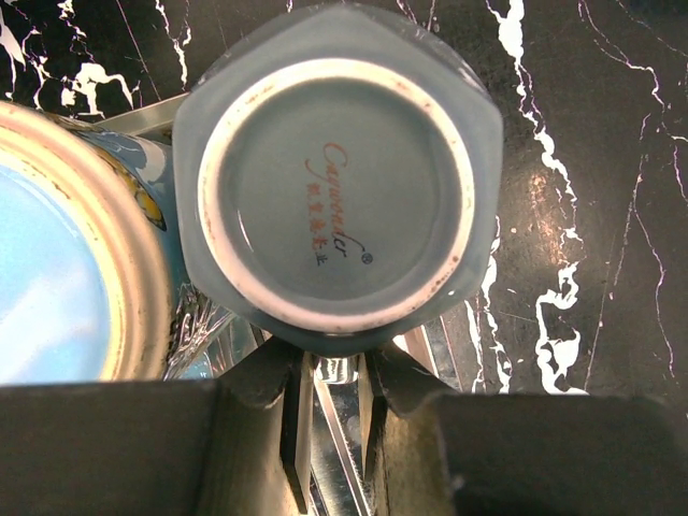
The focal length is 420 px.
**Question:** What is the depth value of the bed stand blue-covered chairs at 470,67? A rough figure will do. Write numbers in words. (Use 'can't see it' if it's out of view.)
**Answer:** can't see it

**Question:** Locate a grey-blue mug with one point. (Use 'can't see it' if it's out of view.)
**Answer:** 339,177

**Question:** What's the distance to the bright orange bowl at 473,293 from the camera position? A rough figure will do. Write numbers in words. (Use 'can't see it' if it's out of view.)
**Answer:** can't see it

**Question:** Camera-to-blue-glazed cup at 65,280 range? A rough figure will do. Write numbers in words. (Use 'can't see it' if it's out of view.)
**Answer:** three inches

